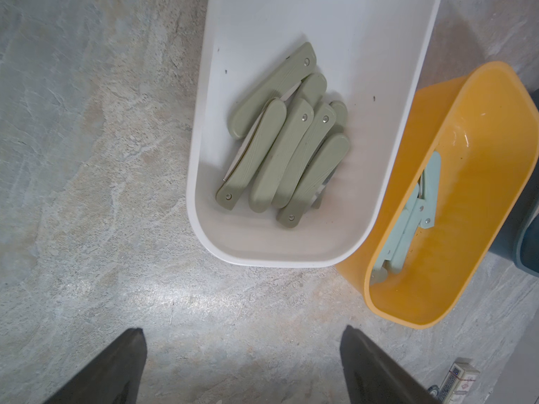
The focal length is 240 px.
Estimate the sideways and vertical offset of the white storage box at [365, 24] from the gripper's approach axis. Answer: It's 11.0 centimetres right and 12.6 centimetres up in the gripper's frame.
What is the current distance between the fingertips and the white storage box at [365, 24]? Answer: I'd put it at 26.2 centimetres.
